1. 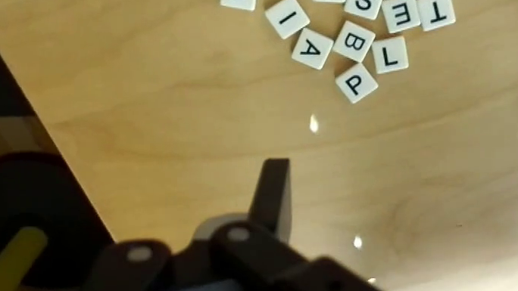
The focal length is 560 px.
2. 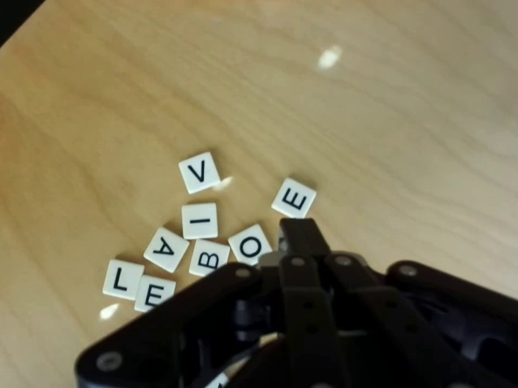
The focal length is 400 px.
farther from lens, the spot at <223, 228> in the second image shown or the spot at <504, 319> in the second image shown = the spot at <223, 228> in the second image shown
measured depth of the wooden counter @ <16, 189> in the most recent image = 21.3 centimeters
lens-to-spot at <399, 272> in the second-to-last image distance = 38.0 centimeters
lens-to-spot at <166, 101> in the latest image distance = 22.2 centimeters
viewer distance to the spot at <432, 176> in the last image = 22.3 centimeters
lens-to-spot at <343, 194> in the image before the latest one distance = 35.5 centimeters
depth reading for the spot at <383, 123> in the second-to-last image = 32.9 centimeters
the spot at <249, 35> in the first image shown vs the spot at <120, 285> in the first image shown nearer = the spot at <120, 285> in the first image shown
